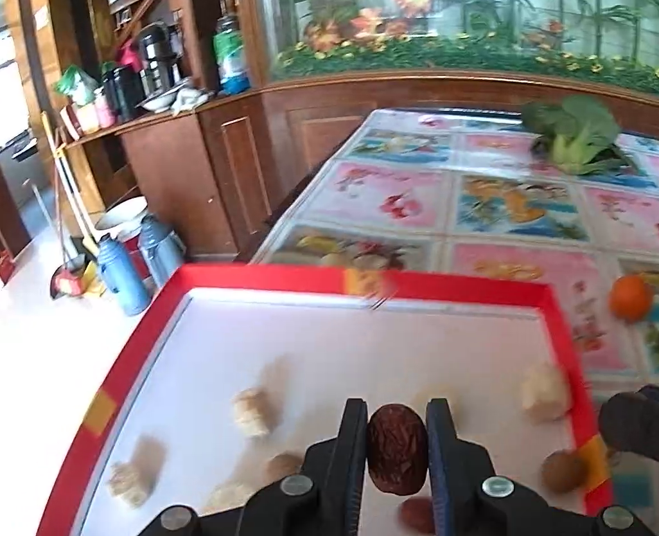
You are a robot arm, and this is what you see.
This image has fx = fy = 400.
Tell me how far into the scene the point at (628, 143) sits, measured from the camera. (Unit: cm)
46.7 centimetres or so.

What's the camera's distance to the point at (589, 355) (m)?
Its depth is about 0.203 metres.

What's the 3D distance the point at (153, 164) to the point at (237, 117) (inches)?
~15.7 inches

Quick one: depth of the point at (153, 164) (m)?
Maybe 1.439 metres.

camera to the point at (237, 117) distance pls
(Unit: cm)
Roughly 134.6 centimetres.

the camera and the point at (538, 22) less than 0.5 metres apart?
no

